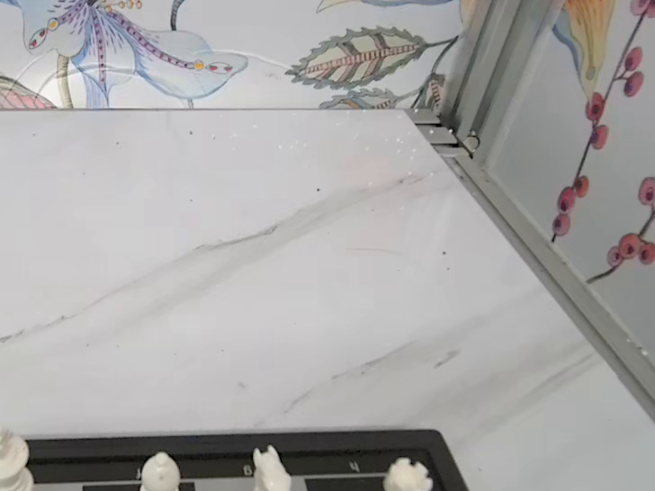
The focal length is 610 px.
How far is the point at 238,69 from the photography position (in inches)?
18.94

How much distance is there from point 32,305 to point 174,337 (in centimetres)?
6.8

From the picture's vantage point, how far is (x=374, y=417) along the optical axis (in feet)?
0.826

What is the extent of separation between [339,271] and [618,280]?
0.188 metres

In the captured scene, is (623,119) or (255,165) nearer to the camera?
(255,165)

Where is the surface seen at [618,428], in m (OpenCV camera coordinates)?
(0.109, 0.070, 0.277)

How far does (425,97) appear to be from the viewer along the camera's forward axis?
537 millimetres

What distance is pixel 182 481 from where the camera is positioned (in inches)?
7.26

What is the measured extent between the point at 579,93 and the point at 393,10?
136 mm

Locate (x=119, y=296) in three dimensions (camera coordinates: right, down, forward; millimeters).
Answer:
(-98, 22, 271)

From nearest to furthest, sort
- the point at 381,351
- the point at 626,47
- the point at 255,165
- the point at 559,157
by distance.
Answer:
the point at 381,351, the point at 255,165, the point at 626,47, the point at 559,157

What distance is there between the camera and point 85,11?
424mm

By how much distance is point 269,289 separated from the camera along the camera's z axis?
0.298 meters

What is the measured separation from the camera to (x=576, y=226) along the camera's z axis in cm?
45.5

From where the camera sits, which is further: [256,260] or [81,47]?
[81,47]

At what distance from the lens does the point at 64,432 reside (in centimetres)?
20.7

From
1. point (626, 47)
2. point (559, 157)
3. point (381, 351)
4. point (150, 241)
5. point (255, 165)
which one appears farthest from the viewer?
point (559, 157)

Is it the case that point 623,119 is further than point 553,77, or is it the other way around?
point 553,77

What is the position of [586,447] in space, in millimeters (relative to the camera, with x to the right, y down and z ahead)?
(94, 75, 266)

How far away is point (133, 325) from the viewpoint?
0.258 meters

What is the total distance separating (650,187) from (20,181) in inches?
13.97

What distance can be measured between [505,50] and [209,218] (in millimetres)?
266

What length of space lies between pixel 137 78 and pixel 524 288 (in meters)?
0.301
